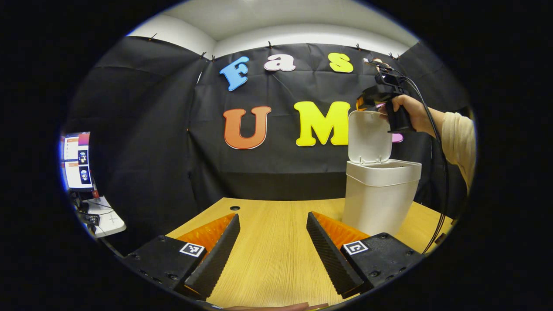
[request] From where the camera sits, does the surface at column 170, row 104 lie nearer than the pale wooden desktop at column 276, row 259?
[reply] no
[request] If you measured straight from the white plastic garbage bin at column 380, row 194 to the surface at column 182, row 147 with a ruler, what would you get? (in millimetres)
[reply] 901 mm
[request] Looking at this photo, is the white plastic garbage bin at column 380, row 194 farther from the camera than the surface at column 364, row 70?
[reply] no
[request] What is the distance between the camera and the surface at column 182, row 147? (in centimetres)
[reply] 67.8 cm
